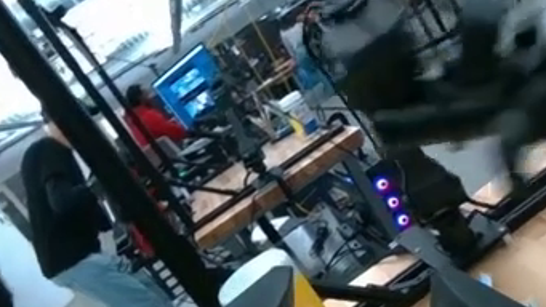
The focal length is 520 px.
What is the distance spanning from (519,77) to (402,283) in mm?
487

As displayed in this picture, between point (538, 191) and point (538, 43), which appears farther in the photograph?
point (538, 191)

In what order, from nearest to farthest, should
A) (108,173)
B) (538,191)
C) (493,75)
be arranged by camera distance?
(493,75), (108,173), (538,191)

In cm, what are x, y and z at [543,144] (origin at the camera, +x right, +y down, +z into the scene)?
(20.5, -0.7, 37.6)

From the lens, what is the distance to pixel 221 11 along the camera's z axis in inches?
208.75

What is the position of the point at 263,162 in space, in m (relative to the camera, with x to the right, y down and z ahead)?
(-0.035, 0.042, 2.250)

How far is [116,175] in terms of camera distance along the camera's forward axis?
0.696 m

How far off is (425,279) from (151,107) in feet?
10.340

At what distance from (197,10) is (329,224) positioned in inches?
116.29

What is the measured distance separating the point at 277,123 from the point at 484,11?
2262mm

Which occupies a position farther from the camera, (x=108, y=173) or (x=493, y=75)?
(x=108, y=173)

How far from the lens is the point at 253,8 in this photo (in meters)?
5.366

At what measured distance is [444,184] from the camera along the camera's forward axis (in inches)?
30.38

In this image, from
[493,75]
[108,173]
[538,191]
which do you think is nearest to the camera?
[493,75]

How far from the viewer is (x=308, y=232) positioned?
328.4 centimetres

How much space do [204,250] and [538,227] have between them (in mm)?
1411

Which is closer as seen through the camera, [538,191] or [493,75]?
[493,75]

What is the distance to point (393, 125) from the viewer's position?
1.421 ft

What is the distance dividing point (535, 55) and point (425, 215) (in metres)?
0.431

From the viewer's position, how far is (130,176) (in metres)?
0.702

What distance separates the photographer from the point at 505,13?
0.396 meters

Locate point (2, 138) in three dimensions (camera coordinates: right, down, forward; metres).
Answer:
(-2.807, -0.140, 5.707)

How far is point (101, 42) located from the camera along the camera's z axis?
4.985m
